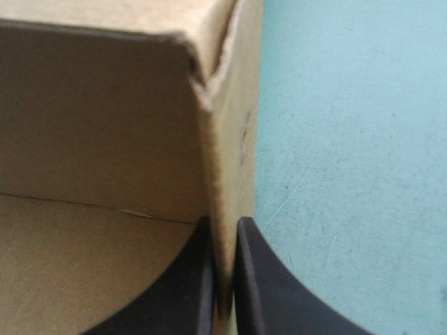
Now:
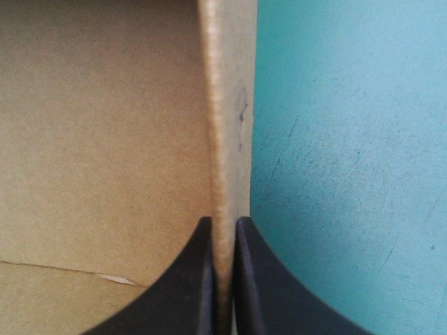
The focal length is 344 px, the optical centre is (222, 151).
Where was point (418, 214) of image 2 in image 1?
[375, 279]
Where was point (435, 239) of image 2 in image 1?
[404, 318]
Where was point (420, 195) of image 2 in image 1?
[373, 249]
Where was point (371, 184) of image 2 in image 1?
[305, 232]
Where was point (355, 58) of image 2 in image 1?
[278, 79]
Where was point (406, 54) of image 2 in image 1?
[337, 79]
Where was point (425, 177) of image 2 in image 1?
[377, 224]
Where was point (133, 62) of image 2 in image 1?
out of view
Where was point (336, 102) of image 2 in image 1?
[256, 124]
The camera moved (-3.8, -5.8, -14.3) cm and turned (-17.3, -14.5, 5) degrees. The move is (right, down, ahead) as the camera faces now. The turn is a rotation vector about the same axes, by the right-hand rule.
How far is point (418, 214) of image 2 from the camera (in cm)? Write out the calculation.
Match in image 1: (375, 279)
Lens distortion: small
Without the rotation = (375, 279) rotated by (17.3, 14.5, -5) degrees = (489, 162)
Parallax in x = 489 - 418 = 71 px
Pixels from centre = 489 - 222 = 267 px
Depth = (focal length * move right - pixels from centre * move ahead) / parallax = (344 * (-3.8) - 267 * (-14.3)) / 71 = (-1307.2 - (-3818.1)) / 71 = 2510.9 / 71 = 35.4 cm
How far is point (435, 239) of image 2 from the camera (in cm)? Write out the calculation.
Match in image 1: (404, 318)
Lens distortion: small
Without the rotation = (404, 318) rotated by (17.3, 14.5, -5) degrees = (521, 200)
Parallax in x = 521 - 435 = 86 px
Pixels from centre = 521 - 222 = 299 px
Depth = (focal length * move right - pixels from centre * move ahead) / parallax = (344 * (-3.8) - 299 * (-14.3)) / 86 = (-1307.2 - (-4275.7)) / 86 = 2968.5 / 86 = 34.5 cm
